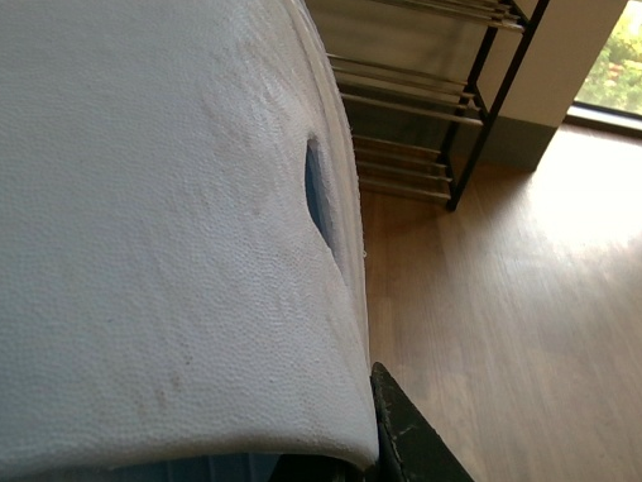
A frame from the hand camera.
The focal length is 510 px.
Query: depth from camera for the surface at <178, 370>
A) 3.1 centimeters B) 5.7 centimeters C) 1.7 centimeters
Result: B) 5.7 centimeters
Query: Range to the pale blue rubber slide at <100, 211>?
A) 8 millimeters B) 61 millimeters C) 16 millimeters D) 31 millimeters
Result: B) 61 millimeters
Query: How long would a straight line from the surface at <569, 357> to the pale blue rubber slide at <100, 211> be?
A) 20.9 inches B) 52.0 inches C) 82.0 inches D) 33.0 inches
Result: D) 33.0 inches
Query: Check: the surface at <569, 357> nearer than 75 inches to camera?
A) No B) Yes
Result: B) Yes
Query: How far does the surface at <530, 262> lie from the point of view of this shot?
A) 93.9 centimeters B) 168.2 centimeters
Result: A) 93.9 centimeters
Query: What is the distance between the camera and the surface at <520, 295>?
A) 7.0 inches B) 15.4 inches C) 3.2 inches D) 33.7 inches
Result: D) 33.7 inches
